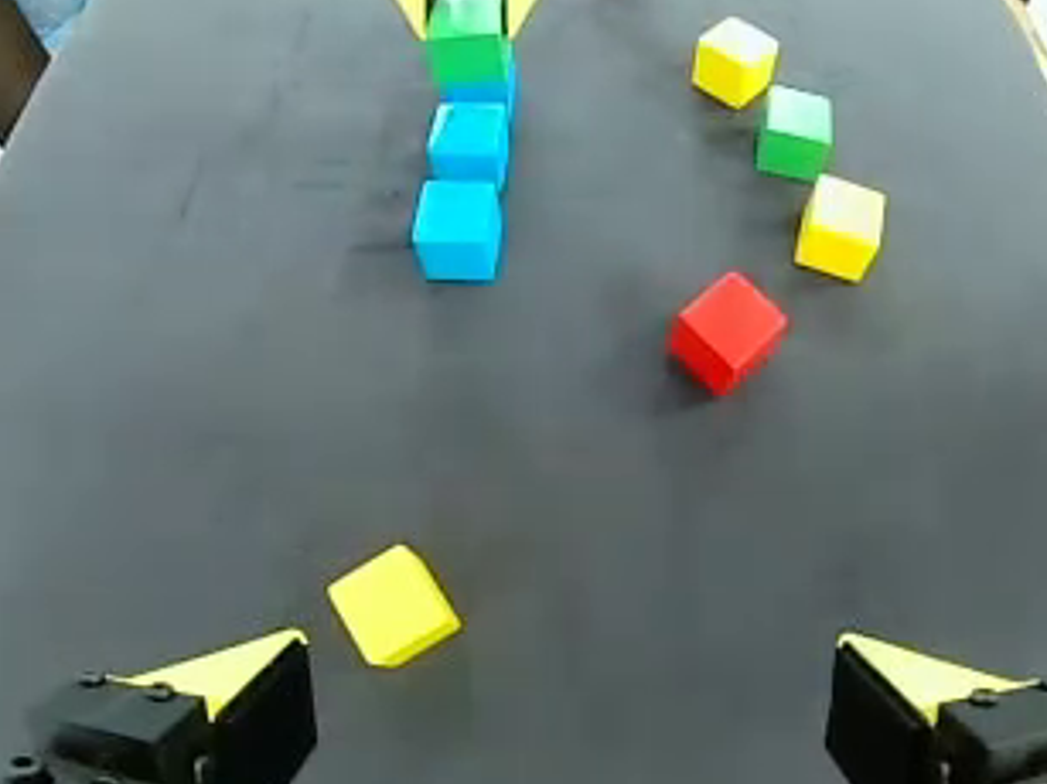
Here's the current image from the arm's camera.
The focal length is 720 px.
**Question:** Does the red cube at (728, 332) come in narrower than 2 cm?
**Answer:** Nope

**Question:** Which direction on screen, down or up, brings the red cube at (728, 332) to the end yellow cube at (734, 59)?
**Answer:** up

**Question:** is a 8.6 cm opening between the fingers too small for the blue cube at (455, 213)?
**Answer:** Nope

**Question:** left or right: which way does the end yellow cube at (734, 59) go to reach the blue cube at (455, 213)?
**Answer:** left

**Question:** To reach the blue cube at (455, 213), which way would the green cube at (796, 121) need to slide across the image, right or left?
**Answer:** left

**Question:** With the red cube at (728, 332) as the fixed target, is the green cube at (796, 121) moved down or up in the image?
**Answer:** down

**Question:** Which way, left or right, should the red cube at (728, 332) be dragged across the image to reach the blue cube at (455, 213)?
**Answer:** left

